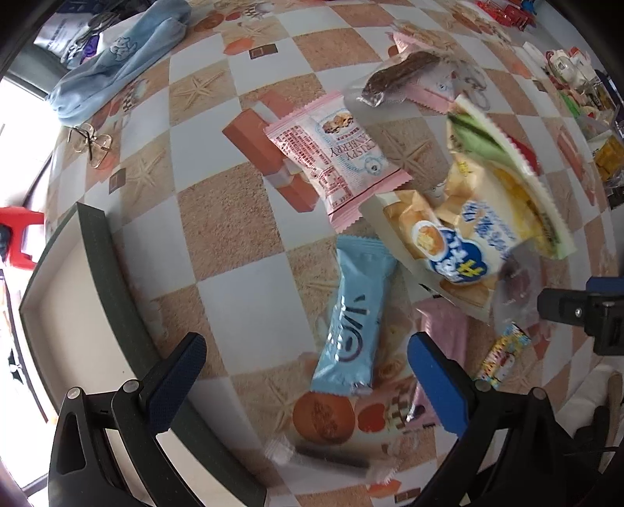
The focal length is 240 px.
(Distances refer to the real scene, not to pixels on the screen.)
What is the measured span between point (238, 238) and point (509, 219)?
0.493 ft

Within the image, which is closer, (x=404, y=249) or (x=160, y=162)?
(x=404, y=249)

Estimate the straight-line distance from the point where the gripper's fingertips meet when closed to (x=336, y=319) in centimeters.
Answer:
1.7

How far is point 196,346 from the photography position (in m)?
0.092

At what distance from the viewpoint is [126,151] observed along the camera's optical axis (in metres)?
0.154

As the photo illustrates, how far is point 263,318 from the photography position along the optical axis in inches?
5.66

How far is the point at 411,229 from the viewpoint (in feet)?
0.392

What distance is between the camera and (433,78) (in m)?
0.135

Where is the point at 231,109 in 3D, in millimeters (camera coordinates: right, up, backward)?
(-58, 119, -148)

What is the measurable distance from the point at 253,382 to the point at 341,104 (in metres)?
0.201

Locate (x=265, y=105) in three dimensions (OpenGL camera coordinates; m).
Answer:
(-0.031, 0.118, -0.147)

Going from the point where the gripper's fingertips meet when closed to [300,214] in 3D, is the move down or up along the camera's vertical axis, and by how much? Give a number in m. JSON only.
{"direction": "up", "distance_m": 0.066}

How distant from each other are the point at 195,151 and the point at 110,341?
0.150 meters

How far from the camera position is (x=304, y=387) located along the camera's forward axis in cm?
14.2

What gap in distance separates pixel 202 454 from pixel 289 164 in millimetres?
212

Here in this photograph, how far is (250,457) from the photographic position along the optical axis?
14.2 cm

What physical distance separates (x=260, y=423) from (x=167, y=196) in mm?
178

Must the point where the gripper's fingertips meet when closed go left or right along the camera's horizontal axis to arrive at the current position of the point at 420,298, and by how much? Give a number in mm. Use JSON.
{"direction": "right", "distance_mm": 71}

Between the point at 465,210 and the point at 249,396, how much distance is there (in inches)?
6.65

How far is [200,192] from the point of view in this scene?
148 millimetres

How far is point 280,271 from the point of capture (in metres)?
0.144

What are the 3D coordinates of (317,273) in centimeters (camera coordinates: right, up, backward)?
(0.5, -0.5, -14.2)

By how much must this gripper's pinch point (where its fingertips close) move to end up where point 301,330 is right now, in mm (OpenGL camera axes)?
(-4, -5, -12)
